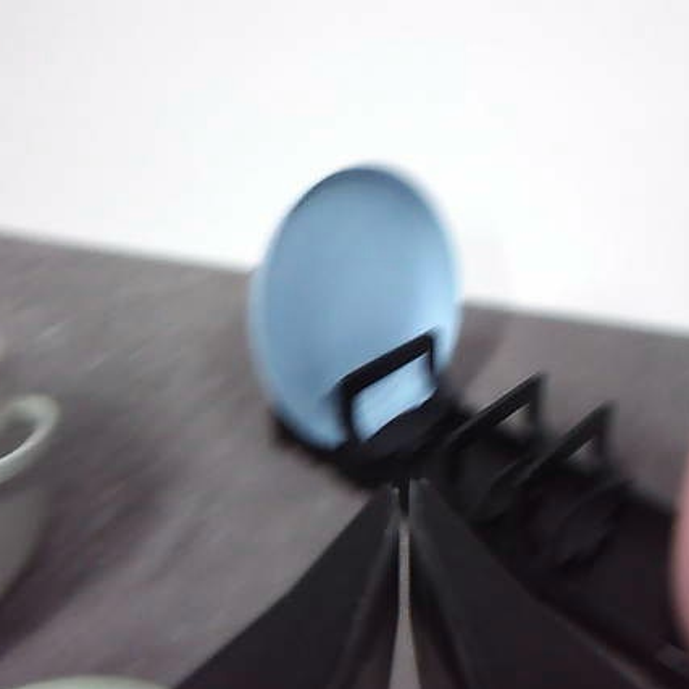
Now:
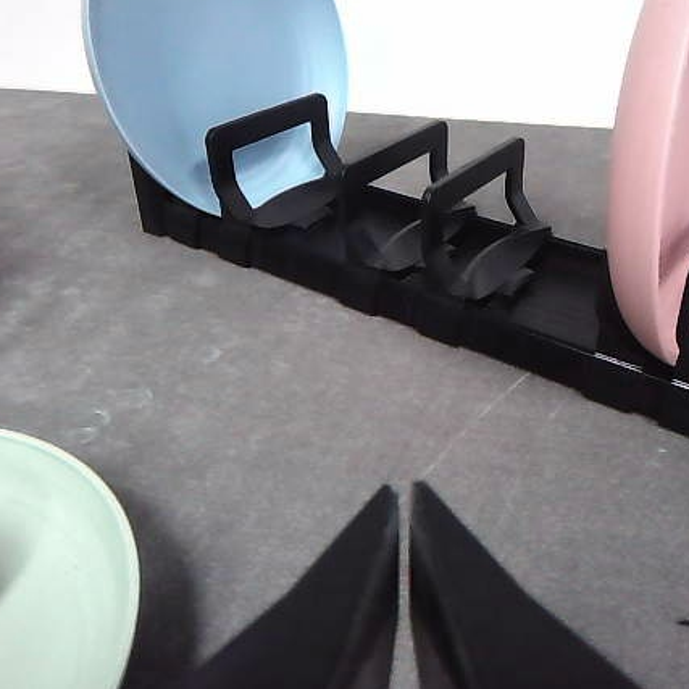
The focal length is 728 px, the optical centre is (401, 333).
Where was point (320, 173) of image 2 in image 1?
[424, 396]
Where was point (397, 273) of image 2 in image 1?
[491, 522]
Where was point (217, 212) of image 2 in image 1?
[334, 446]
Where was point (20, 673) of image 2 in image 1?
out of view
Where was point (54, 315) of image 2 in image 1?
[198, 539]
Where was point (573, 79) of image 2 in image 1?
[664, 290]
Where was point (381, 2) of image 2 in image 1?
[488, 215]
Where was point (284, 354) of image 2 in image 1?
hidden
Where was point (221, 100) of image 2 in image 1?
[347, 340]
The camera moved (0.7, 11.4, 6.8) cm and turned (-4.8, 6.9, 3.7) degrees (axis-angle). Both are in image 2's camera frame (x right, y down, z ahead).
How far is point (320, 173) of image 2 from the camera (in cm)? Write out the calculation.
Match in image 1: (424, 396)
Lens distortion: small
Without the rotation = (424, 396) rotated by (4.8, -6.9, -3.7) degrees = (338, 336)
Parallax in y = 336 - 173 = 163 px
Pixels from centre = 336 - 333 = 3 px
Depth = (focal length · move down - pixels from centre · move ahead) / parallax = (728 · 11.4 - 3 · 6.8) / 163 = (8299.2 - 20.4) / 163 = 8278.8 / 163 = 50.8 cm
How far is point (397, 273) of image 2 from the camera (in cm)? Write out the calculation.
Match in image 1: (491, 522)
Lens distortion: small
Without the rotation = (491, 522) rotated by (4.8, -6.9, -3.7) degrees = (412, 454)
Parallax in y = 454 - 273 = 181 px
Pixels from centre = 454 - 333 = 121 px
Depth = (focal length · move down - pixels from centre · move ahead) / parallax = (728 · 11.4 - 121 · 6.8) / 181 = (8299.2 - 822.8) / 181 = 7476.4 / 181 = 41.3 cm
